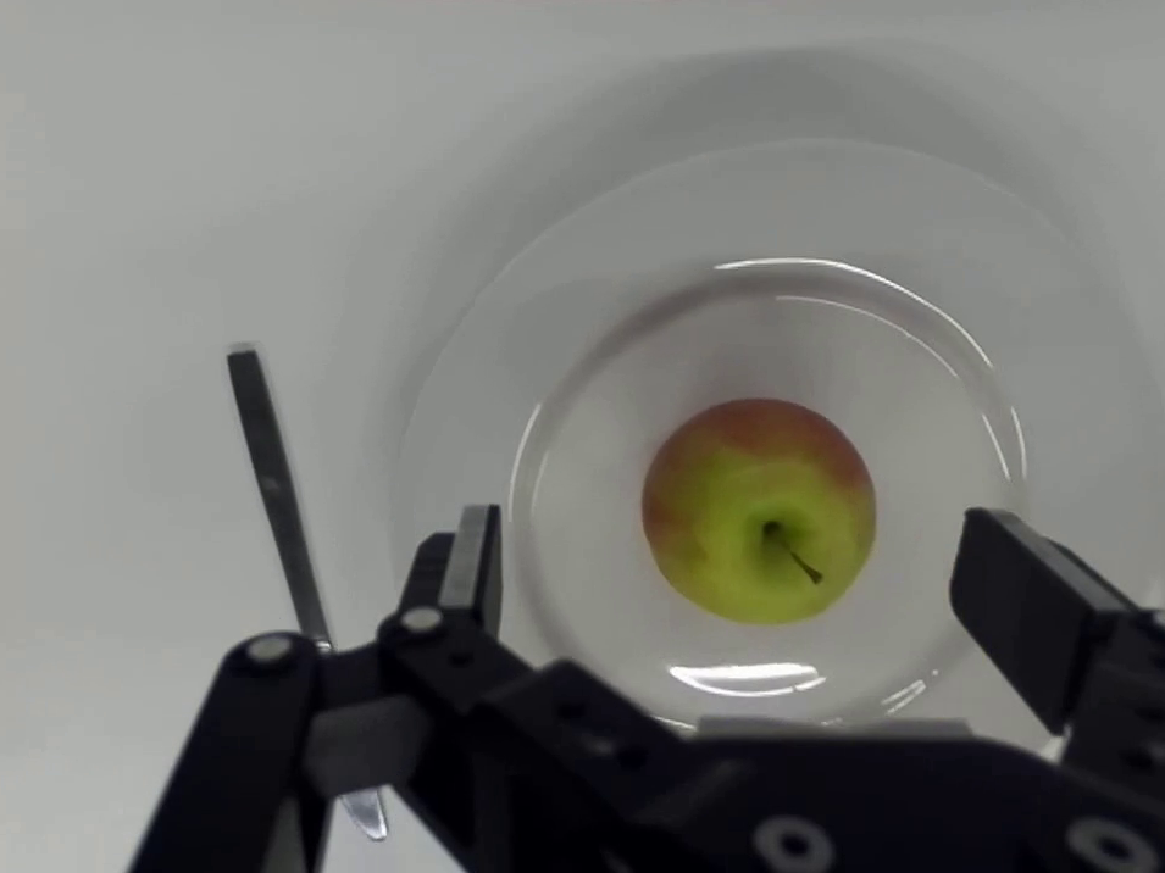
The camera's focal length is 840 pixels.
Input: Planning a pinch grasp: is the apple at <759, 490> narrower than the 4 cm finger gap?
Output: no
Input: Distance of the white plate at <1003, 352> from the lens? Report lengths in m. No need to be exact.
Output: 0.27 m
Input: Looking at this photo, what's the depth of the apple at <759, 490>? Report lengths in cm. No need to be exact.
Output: 22 cm
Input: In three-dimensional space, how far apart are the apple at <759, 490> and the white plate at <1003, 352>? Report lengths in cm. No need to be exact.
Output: 11 cm
